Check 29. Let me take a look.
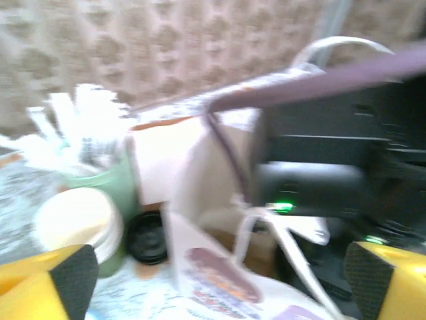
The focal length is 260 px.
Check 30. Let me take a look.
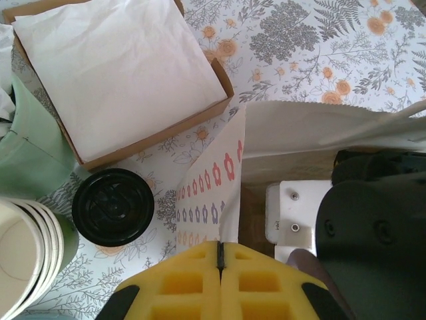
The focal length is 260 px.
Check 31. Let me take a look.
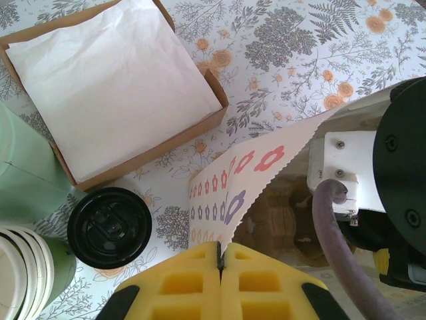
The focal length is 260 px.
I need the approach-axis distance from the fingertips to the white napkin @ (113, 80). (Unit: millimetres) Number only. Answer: 273
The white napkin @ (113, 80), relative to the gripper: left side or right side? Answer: left
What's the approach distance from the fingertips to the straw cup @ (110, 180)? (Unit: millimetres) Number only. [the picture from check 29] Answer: 257
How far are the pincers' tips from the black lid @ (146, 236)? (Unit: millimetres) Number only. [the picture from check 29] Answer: 387
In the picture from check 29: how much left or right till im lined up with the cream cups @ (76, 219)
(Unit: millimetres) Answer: left 201
